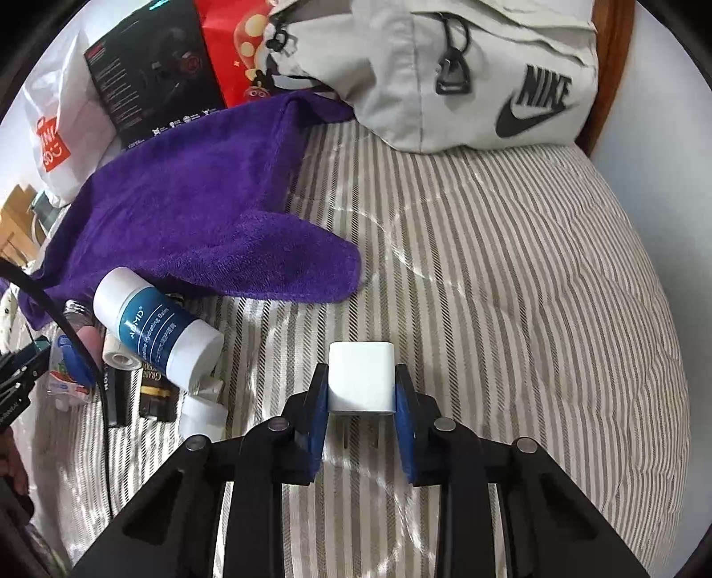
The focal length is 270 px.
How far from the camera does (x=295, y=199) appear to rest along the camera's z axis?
0.187 meters

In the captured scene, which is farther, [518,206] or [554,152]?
[554,152]

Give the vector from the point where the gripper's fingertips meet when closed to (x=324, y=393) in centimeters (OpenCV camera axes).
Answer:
(-1.6, -0.2, -2.9)

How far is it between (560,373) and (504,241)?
0.093 m

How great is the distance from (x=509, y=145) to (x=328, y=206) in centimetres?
18.3

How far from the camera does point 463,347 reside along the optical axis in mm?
132

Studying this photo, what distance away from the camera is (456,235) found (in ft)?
0.541

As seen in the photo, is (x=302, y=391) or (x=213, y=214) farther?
(x=213, y=214)

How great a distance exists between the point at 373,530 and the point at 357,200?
0.197 m

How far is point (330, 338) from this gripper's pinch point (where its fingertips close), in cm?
2.6

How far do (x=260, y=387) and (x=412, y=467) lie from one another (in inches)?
3.55

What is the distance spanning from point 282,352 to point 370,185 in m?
0.133

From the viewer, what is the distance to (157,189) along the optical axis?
0.208 meters

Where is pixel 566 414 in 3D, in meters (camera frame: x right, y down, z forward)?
(0.113, 0.062, 0.111)

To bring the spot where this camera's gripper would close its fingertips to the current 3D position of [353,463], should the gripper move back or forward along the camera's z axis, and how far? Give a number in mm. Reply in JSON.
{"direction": "back", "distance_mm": 19}

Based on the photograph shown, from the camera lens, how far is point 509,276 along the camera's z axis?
0.150 metres

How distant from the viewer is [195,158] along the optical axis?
0.222 metres

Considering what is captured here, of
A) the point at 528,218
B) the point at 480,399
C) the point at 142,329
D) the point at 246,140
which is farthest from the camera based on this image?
the point at 246,140

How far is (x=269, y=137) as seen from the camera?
21.7cm

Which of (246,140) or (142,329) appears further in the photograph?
(246,140)

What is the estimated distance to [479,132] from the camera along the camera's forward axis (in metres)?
0.174

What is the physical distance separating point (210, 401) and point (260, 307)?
0.060 metres

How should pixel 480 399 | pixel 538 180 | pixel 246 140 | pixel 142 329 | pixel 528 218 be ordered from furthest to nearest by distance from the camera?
1. pixel 246 140
2. pixel 538 180
3. pixel 528 218
4. pixel 480 399
5. pixel 142 329

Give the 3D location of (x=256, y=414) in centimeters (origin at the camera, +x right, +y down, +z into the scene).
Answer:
(-5.2, 5.5, 12.1)

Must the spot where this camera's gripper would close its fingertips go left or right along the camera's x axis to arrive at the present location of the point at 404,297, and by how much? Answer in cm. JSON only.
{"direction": "right", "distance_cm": 2.2}

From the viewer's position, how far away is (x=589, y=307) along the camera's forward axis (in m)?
0.139

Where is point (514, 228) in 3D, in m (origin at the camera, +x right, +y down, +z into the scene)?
(0.108, -0.053, 0.167)
